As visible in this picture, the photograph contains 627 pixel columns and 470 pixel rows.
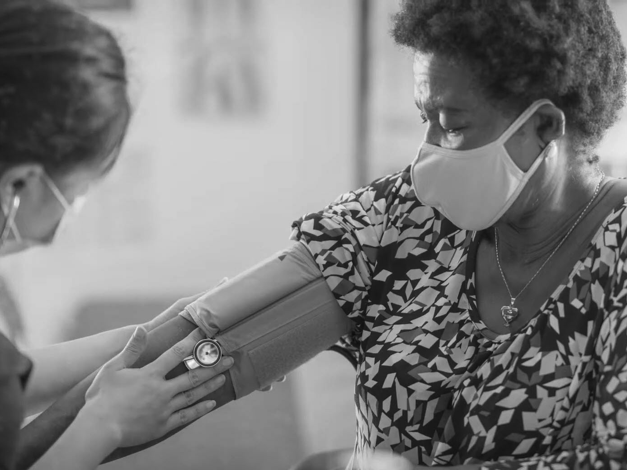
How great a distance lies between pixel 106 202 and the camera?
2.38 metres

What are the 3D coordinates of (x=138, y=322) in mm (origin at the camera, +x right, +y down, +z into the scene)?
(-451, 225, 2022)

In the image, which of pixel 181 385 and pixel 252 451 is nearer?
pixel 181 385

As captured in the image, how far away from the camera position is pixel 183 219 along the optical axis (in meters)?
2.75

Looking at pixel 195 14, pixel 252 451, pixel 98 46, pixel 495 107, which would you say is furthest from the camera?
pixel 195 14

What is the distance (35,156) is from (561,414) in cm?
78

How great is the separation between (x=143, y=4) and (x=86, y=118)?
4.36 feet

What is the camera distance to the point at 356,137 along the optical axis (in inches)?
127

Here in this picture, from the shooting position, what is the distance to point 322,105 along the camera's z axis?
3.23 meters

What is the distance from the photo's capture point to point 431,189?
122 centimetres

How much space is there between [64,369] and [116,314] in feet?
2.94

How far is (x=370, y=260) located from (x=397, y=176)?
174mm

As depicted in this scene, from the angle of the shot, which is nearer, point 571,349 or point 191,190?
point 571,349

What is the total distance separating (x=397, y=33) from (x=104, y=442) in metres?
0.76

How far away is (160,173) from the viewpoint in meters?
2.78

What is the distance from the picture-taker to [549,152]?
1.19 meters

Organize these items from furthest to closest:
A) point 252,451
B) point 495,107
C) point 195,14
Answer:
point 195,14 → point 252,451 → point 495,107

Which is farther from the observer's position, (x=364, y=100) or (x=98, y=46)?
(x=364, y=100)

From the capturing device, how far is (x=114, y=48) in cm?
100

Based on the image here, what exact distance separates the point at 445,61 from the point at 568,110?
20 centimetres

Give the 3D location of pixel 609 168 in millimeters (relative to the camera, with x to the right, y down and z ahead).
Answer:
(1058, -238, 2792)

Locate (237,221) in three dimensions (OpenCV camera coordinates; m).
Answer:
(-0.28, -0.05, 2.94)

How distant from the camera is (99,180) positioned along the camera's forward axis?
1.07 metres
